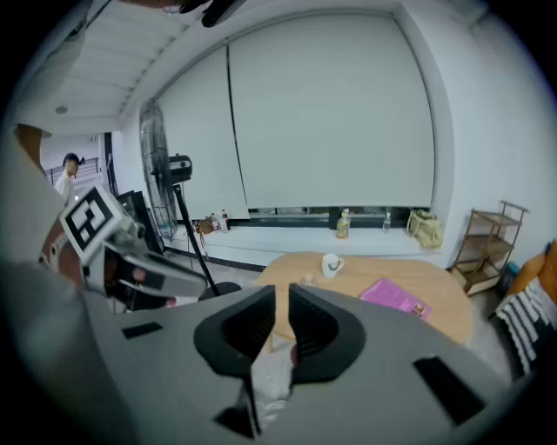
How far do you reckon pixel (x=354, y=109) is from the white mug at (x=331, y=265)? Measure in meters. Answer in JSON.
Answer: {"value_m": 1.098}
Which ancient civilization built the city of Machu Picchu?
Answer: The Inca civilization built Machu Picchu.
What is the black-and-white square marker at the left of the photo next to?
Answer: It is next to a black tripod stand.
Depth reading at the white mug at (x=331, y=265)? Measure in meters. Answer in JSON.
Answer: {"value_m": 0.521}
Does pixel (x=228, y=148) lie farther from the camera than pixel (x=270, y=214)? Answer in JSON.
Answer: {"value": false}
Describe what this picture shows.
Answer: A wide-angle view past a dark two-fingered gripper shows a wooden table with a white mug and a purple item on it, in front of a window with its blinds down.
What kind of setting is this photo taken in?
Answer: An indoor room
